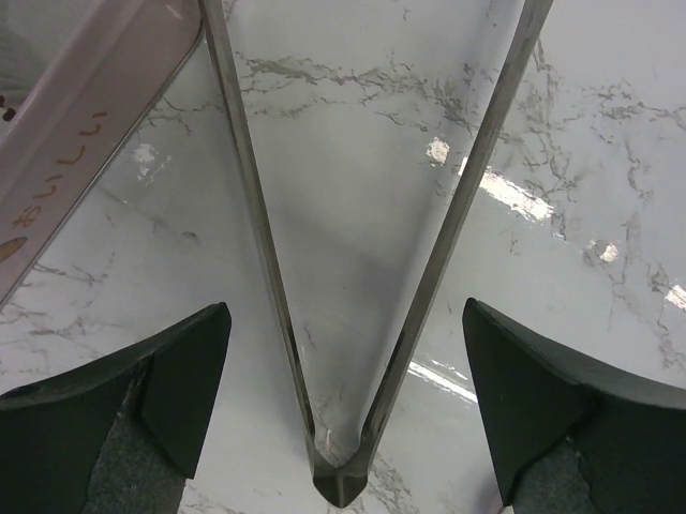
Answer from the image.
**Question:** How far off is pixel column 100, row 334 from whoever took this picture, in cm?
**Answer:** Approximately 18.2 cm.

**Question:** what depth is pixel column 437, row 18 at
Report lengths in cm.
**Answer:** Its depth is about 16.0 cm.

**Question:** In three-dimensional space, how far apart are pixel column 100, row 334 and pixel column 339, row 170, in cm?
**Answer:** It comes to 12.6 cm.

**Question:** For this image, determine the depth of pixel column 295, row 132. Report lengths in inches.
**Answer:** 6.6 in or so.

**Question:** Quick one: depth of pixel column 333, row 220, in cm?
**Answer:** The camera is 17.4 cm from pixel column 333, row 220.

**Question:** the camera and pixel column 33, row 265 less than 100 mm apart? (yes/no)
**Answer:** no

